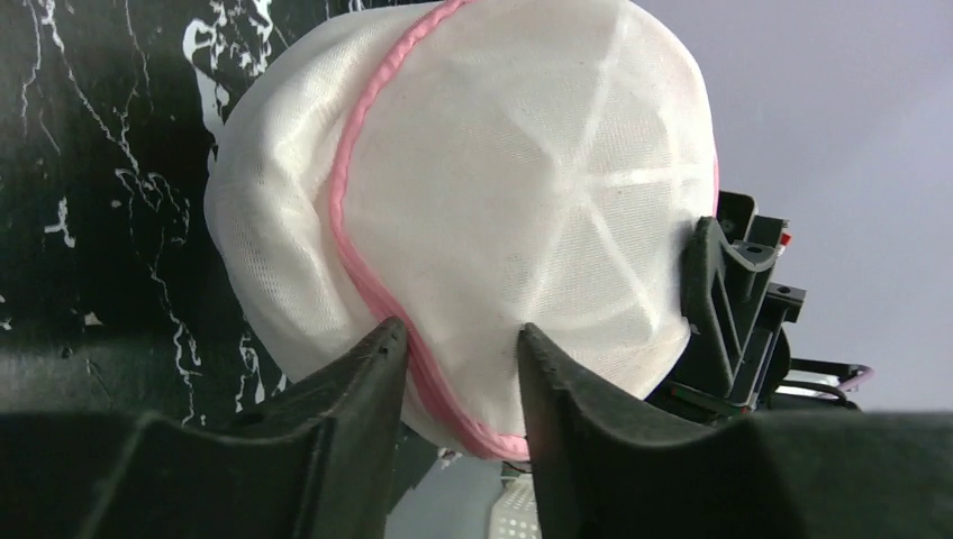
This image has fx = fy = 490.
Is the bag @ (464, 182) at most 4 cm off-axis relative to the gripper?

Yes

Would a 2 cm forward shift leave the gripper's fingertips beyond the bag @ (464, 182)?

No

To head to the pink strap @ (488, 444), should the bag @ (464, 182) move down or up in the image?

down

